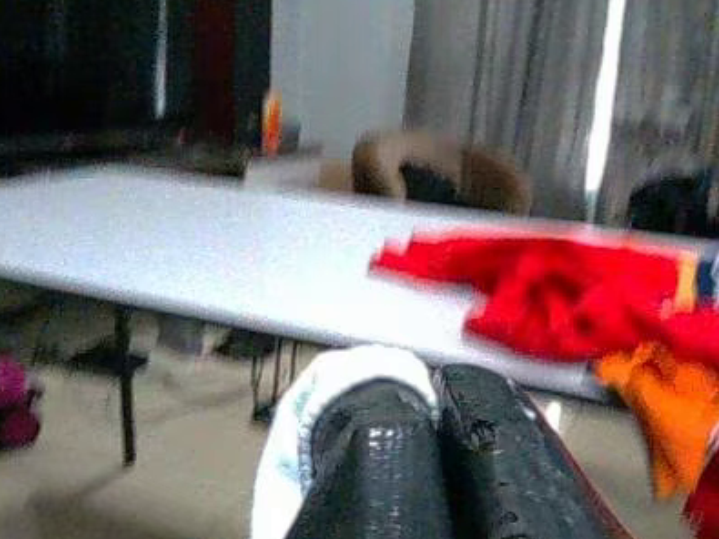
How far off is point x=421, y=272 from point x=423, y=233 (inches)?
The direct distance between point x=423, y=233 and point x=421, y=272 works out to 6.4 in.

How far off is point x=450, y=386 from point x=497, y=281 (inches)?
The direct distance between point x=497, y=281 and point x=450, y=386 works out to 29.3 in.

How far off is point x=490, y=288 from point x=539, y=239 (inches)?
The direct distance between point x=539, y=239 and point x=490, y=288 works out to 3.0 in.

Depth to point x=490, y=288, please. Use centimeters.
The depth of point x=490, y=288 is 82.7 cm.

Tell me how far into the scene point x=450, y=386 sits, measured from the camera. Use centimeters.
Point x=450, y=386 sits 8.8 cm from the camera.

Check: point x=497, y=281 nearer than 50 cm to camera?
No.

